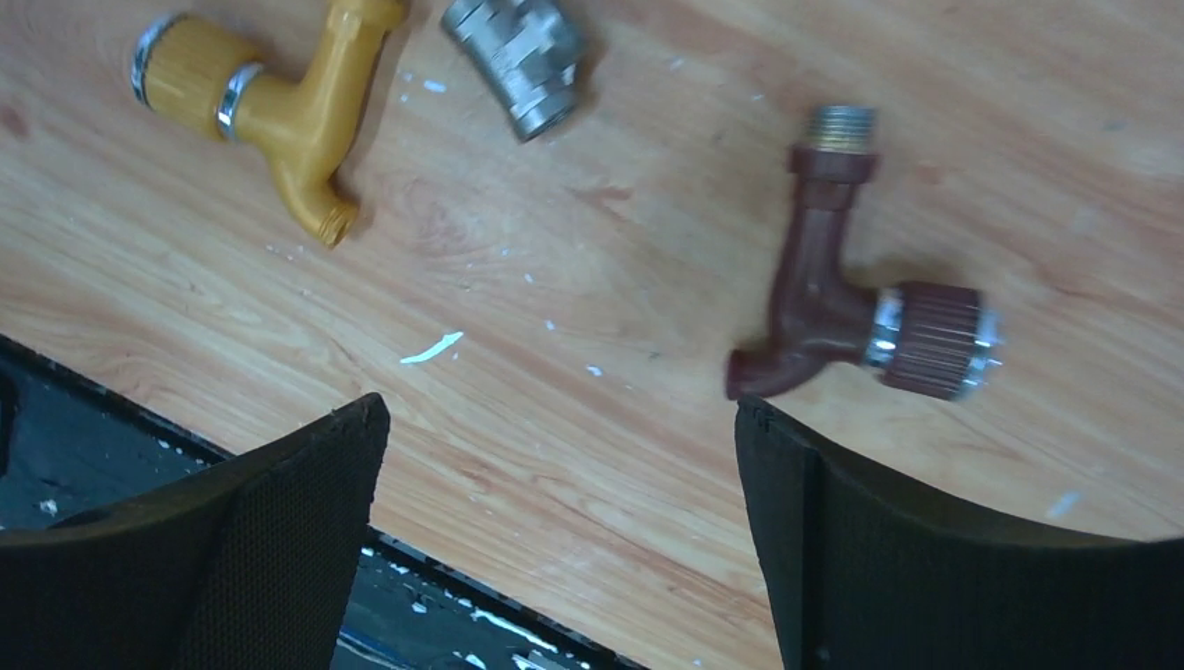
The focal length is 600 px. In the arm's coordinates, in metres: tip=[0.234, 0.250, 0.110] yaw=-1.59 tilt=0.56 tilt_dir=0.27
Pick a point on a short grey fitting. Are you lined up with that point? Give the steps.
Short grey fitting: at (520, 38)
Spot straight below the gripper: (616, 303)
Gap right in the picture ≈ -0.028 m
Gap up in the picture ≈ 0.092 m
Picture right, in the arm's axes = (cos(yaw), sin(yaw)) = (cos(-1.59), sin(-1.59)) = (-0.019, -1.000)
Picture up, in the arm's axes = (-sin(yaw), cos(yaw)) = (1.000, -0.019)
Move = gap right × picture right + gap up × picture up = -0.028 × (-0.019, -1.000) + 0.092 × (1.000, -0.019) = (0.093, 0.026) m
New position = tip + move = (0.234, 0.250) + (0.093, 0.026) = (0.327, 0.276) m
Distance to move = √(0.093² + 0.026²) = 0.097 m
Lined up (within 0.02 m)? 0.097 ≥ 0.02, so no
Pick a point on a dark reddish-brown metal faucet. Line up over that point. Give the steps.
Dark reddish-brown metal faucet: at (915, 331)
Spot straight below the gripper: (616, 303)
Gap right in the picture ≈ 0.100 m
Gap up in the picture ≈ 0.005 m, ignoring height (the point only appears below the landing spot because of the viewpoint)
Picture right, in the arm's axes = (cos(yaw), sin(yaw)) = (cos(-1.59), sin(-1.59)) = (-0.019, -1.000)
Picture up, in the arm's axes = (-sin(yaw), cos(yaw)) = (1.000, -0.019)
Move = gap right × picture right + gap up × picture up = 0.100 × (-0.019, -1.000) + 0.005 × (1.000, -0.019) = (0.003, -0.100) m
New position = tip + move = (0.234, 0.250) + (0.003, -0.100) = (0.237, 0.150) m
Distance to move = √(0.003² + (-0.100)²) = 0.100 m
Lined up before moving (within 0.02 m)? 0.100 ≥ 0.02, so no
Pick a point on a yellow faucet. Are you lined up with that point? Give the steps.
Yellow faucet: at (203, 83)
Spot straight below the gripper: (616, 303)
Gap right in the picture ≈ -0.137 m
Gap up in the picture ≈ 0.081 m
Picture right, in the arm's axes = (cos(yaw), sin(yaw)) = (cos(-1.59), sin(-1.59)) = (-0.019, -1.000)
Picture up, in the arm's axes = (-sin(yaw), cos(yaw)) = (1.000, -0.019)
Move = gap right × picture right + gap up × picture up = -0.137 × (-0.019, -1.000) + 0.081 × (1.000, -0.019) = (0.084, 0.135) m
New position = tip + move = (0.234, 0.250) + (0.084, 0.135) = (0.318, 0.385) m
Distance to move = √(0.084² + 0.135²) = 0.159 m
Lined up (within 0.02 m)? 0.159 ≥ 0.02, so no
